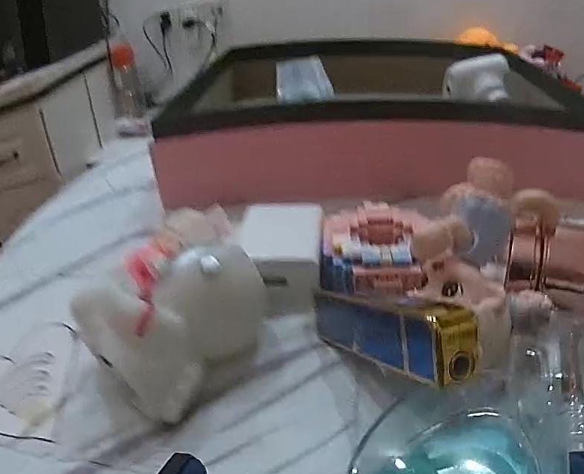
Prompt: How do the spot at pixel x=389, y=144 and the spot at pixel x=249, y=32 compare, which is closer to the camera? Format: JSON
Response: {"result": "spot at pixel x=389, y=144"}

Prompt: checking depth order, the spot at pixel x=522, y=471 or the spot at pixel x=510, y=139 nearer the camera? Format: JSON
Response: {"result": "spot at pixel x=522, y=471"}

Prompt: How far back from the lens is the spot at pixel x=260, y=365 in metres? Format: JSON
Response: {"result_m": 0.161}

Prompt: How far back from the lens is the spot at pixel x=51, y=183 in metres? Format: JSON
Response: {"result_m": 1.050}

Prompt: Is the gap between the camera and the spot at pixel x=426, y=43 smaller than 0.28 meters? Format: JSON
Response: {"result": false}

